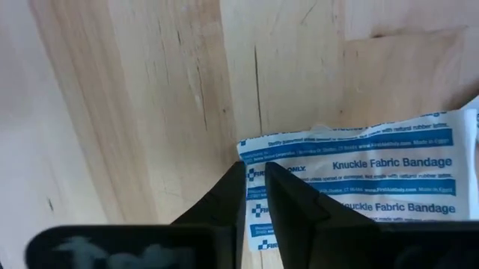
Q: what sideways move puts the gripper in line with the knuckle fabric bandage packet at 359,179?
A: 3.8 cm right
